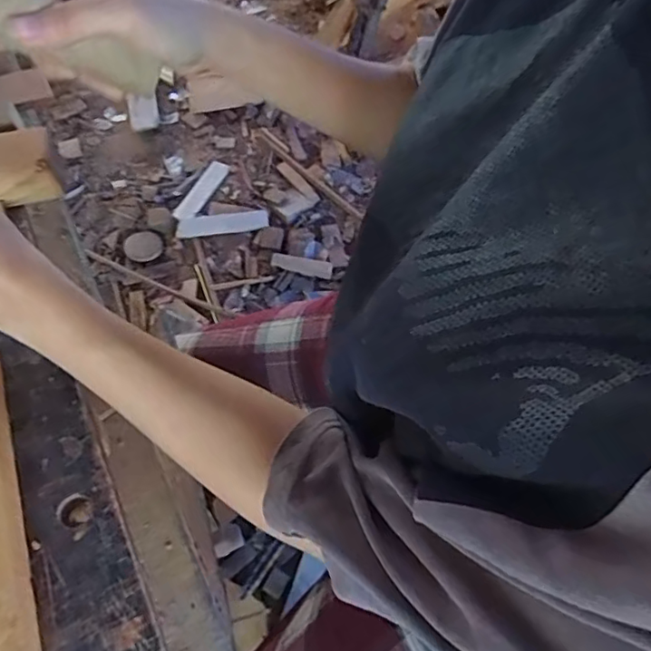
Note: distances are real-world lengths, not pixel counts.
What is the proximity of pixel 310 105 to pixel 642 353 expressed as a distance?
317mm

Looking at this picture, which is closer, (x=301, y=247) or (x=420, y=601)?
(x=420, y=601)

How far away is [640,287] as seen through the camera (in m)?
0.151

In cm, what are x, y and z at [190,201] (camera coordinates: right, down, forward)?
(-32.5, -29.9, 132.6)

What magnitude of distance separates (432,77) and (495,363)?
0.178 meters

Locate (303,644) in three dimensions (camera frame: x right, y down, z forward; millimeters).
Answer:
(-19, 279, 481)

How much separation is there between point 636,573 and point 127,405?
0.263 m

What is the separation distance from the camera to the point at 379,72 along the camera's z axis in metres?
0.412

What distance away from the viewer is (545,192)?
7.46 inches

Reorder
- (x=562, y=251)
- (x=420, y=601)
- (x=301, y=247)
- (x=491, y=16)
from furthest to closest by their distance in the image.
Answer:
1. (x=301, y=247)
2. (x=491, y=16)
3. (x=420, y=601)
4. (x=562, y=251)

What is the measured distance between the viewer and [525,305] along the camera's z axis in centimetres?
17.3

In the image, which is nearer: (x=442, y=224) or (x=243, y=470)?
(x=442, y=224)

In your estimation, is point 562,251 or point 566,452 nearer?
point 566,452

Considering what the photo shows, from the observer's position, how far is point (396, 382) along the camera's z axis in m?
0.200

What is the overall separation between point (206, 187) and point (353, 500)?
121.0 cm

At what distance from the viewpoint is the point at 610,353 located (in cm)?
15.3

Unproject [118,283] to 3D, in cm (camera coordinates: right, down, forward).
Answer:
(-46.8, -9.5, 124.2)

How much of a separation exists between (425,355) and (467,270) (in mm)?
33

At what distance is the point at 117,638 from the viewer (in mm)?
318

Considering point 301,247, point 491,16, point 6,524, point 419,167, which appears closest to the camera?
point 491,16

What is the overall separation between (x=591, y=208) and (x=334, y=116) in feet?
0.898

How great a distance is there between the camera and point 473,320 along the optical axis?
7.24 inches

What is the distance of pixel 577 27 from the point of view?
8.35 inches
